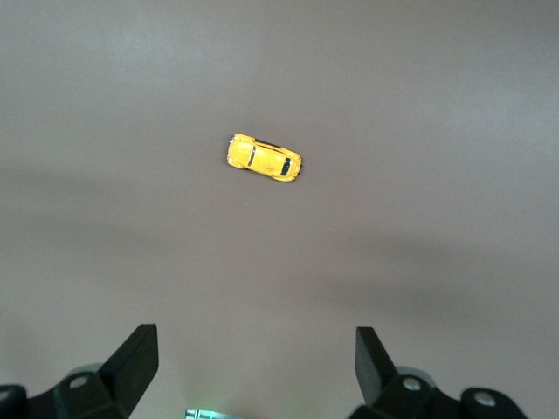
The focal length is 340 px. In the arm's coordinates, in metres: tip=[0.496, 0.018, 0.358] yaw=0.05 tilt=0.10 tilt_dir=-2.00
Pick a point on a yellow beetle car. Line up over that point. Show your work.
Yellow beetle car: at (258, 156)
Going straight down, the gripper lands at: (282, 202)
Error right in the image ≈ -0.032 m
Error up in the image ≈ 0.071 m
Image right, in the arm's axes = (cos(yaw), sin(yaw)) = (cos(0.05), sin(0.05)) = (0.999, 0.050)
Image up, in the arm's axes = (-sin(yaw), cos(yaw)) = (-0.050, 0.999)
Move = error right · image right + error up · image up = -0.032 · (0.999, 0.050) + 0.071 · (-0.050, 0.999) = (-0.036, 0.069) m
Goal = tip + move = (0.496, 0.018) + (-0.036, 0.069) = (0.460, 0.087) m
Length of the move = √((-0.036)² + 0.069²) = 0.078 m
Lined up before the move (within 0.02 m)? 0.078 ≥ 0.02, so no
